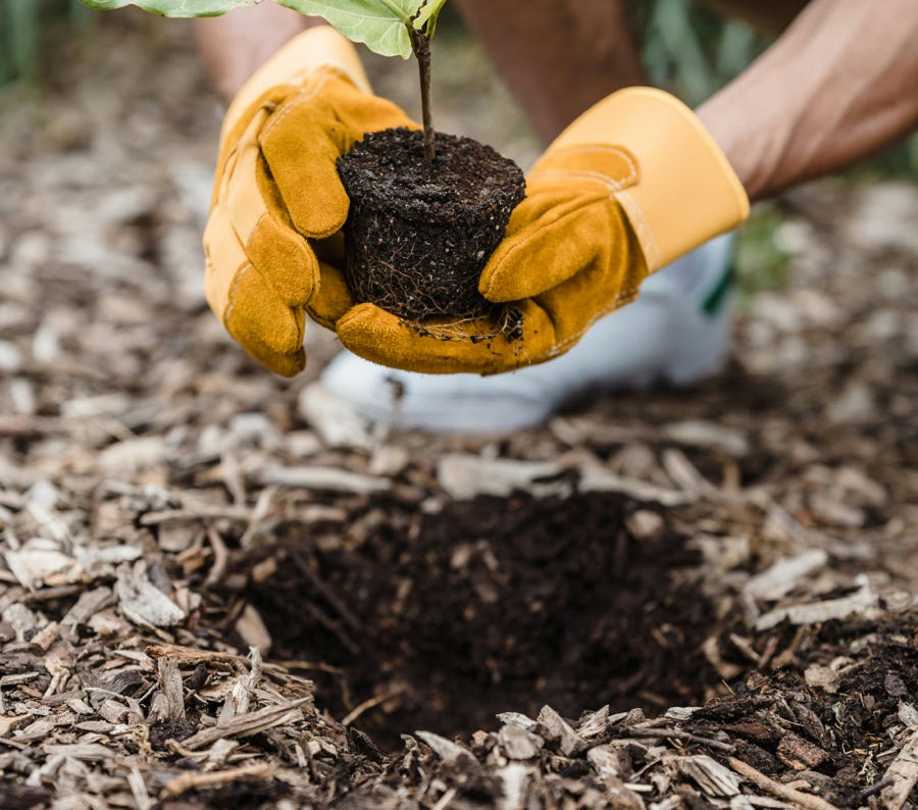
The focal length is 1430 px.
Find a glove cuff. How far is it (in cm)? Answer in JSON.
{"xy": [664, 170], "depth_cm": 69.4}
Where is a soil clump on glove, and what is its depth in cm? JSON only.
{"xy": [425, 221], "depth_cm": 63.7}
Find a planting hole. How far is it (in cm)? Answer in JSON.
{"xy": [487, 612], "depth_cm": 76.4}
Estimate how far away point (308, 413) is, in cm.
92.2
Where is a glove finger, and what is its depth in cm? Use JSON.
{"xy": [448, 342], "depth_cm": 66.0}
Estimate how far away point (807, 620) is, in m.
0.72
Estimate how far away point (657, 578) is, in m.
0.77
